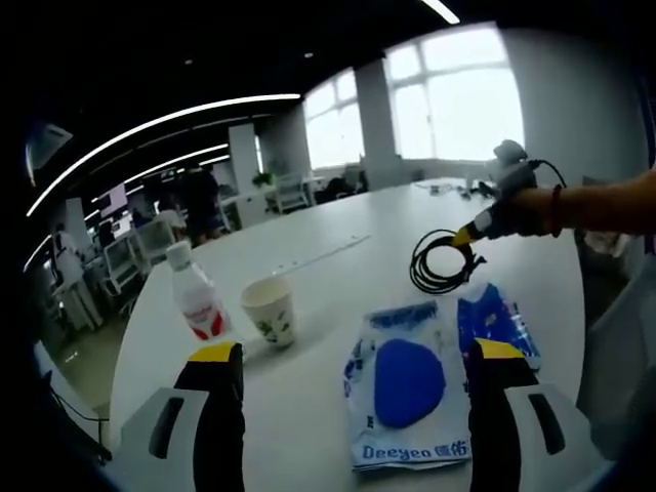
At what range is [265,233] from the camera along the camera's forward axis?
0.816 m

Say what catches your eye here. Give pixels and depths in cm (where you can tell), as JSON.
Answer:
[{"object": "smooth matt white table", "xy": [328, 268], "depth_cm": 48.1}, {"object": "paper cup", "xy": [271, 311], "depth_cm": 24.4}, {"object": "black rubbery cable", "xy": [441, 263]}, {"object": "clear plastic bottle", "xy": [198, 298]}]

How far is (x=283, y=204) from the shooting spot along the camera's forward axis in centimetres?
320.6

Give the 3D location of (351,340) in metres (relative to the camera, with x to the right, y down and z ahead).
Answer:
(0.002, 0.119, 0.276)

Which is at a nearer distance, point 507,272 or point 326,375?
point 326,375

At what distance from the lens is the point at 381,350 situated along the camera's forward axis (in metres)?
0.239

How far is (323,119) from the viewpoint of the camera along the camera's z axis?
3.632 metres

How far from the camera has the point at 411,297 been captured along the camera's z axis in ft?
1.126

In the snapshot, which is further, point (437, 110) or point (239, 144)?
point (239, 144)

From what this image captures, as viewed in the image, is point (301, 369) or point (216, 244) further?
point (216, 244)

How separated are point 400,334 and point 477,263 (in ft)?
0.608

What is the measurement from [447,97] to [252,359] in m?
2.819

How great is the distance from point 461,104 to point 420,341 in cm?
261.2

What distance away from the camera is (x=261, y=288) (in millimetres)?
286

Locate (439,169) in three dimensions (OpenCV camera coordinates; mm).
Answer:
(1099, -1012, 2383)

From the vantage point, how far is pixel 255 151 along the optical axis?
15.771 ft

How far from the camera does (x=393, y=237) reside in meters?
0.603

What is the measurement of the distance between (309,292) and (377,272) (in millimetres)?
143
